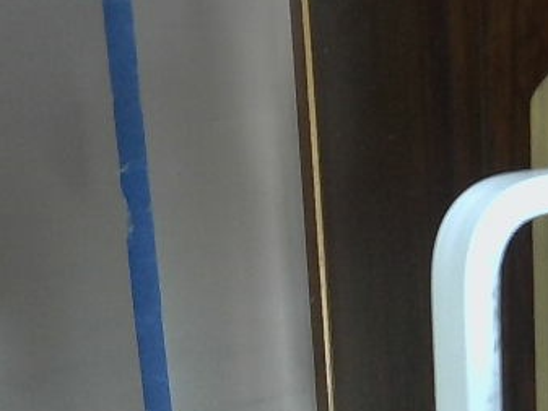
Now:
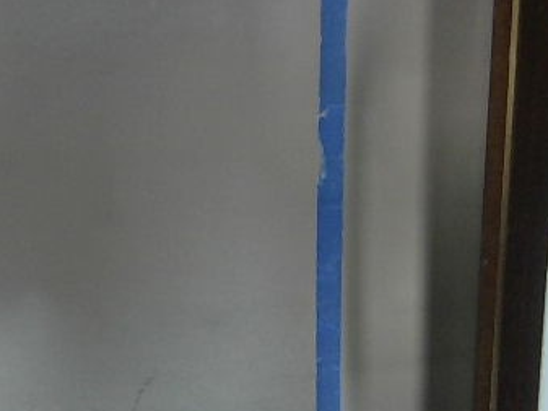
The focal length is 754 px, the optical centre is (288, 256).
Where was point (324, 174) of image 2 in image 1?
[132, 228]
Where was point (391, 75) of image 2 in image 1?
[192, 125]
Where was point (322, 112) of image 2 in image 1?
[123, 168]
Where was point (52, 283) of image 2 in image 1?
out of view
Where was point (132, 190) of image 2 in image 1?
out of view
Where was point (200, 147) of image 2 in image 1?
out of view
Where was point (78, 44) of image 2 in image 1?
out of view
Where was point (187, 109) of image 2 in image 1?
out of view
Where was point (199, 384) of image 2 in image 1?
out of view
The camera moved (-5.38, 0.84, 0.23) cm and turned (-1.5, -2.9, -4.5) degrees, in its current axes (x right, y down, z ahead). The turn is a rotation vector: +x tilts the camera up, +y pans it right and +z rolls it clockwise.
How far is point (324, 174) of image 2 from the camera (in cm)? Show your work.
Match in image 1: (132, 228)
Lens distortion: small
Without the rotation = (132, 228) rotated by (1.5, 2.9, 4.5) degrees = (175, 198)
Parallax in x = 175 - 324 = -149 px
Pixels from centre = 175 - 288 = -113 px
Depth = (focal length * move right - pixels from centre * move ahead) / parallax = (754 * (-5.38) - (-113) * 0.23) / (-149) = (-4056.52 - (-25.99)) / (-149) = -4030.53 / (-149) = 27.1 cm
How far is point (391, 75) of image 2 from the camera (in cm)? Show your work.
Match in image 1: (192, 125)
Lens distortion: small
Without the rotation = (192, 125) rotated by (1.5, 2.9, 4.5) degrees = (241, 100)
Parallax in x = 241 - 391 = -150 px
Pixels from centre = 241 - 288 = -47 px
Depth = (focal length * move right - pixels from centre * move ahead) / parallax = (754 * (-5.38) - (-47) * 0.23) / (-150) = (-4056.52 - (-10.81)) / (-150) = -4045.71 / (-150) = 27.0 cm
